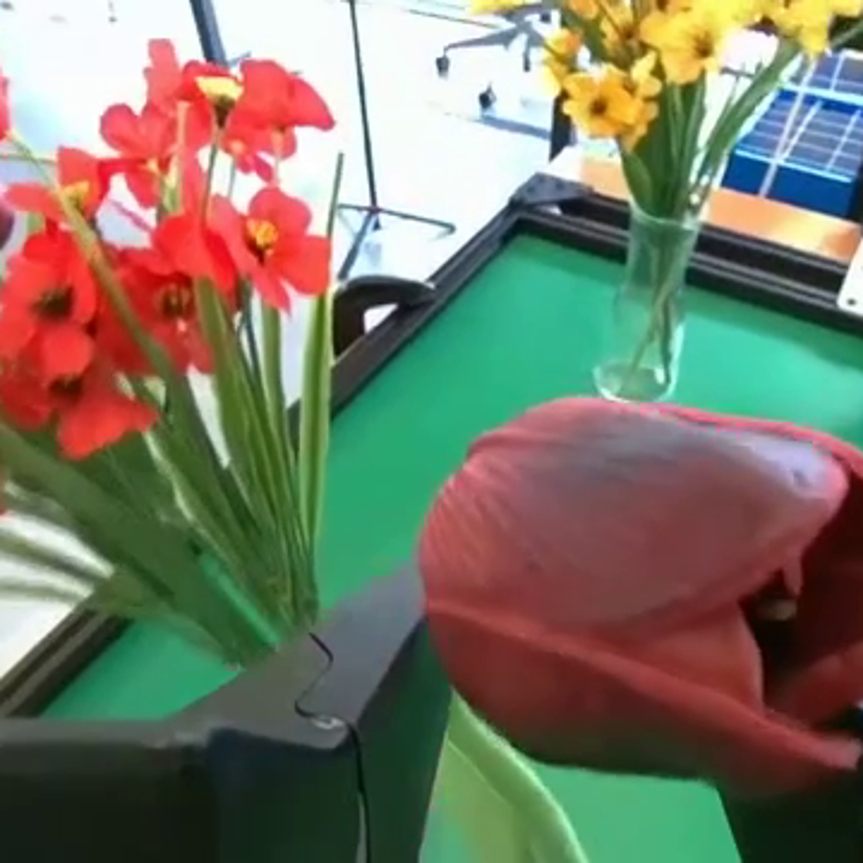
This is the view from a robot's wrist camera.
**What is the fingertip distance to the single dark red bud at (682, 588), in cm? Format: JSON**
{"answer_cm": 4.7}

